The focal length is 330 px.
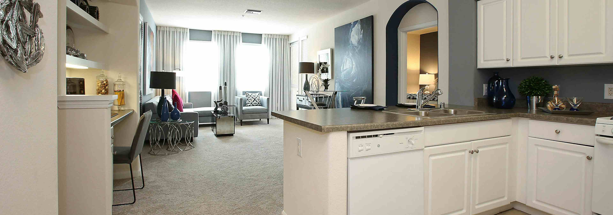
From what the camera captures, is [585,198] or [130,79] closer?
[585,198]

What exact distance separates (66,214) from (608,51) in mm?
3852

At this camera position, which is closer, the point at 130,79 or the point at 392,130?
the point at 392,130

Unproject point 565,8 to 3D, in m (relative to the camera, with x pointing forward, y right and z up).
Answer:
(2.47, 1.95, 0.75)

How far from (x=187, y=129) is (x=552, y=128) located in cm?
464

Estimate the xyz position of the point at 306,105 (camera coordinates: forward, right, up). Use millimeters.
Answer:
(7168, -5, 51)

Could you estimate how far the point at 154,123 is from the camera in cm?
460

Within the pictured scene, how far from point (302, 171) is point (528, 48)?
2.17 metres

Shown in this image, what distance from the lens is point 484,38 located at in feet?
10.00

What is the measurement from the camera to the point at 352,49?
19.7 ft

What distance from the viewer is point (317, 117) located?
2.09m

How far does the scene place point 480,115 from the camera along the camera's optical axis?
7.43 ft

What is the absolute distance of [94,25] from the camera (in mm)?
3004

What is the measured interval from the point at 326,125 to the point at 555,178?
5.79 feet

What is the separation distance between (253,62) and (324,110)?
6.60 meters

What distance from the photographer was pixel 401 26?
5.19 m

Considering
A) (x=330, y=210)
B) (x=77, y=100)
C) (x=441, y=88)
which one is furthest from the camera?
(x=441, y=88)

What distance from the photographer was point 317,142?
185cm

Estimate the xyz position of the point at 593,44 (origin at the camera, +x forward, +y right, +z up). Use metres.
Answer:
(2.34, 2.06, 0.45)

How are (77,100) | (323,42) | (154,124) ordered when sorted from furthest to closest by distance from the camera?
(323,42), (154,124), (77,100)

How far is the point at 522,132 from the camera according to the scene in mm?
2459

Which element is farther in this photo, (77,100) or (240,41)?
(240,41)

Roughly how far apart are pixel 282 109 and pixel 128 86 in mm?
5917
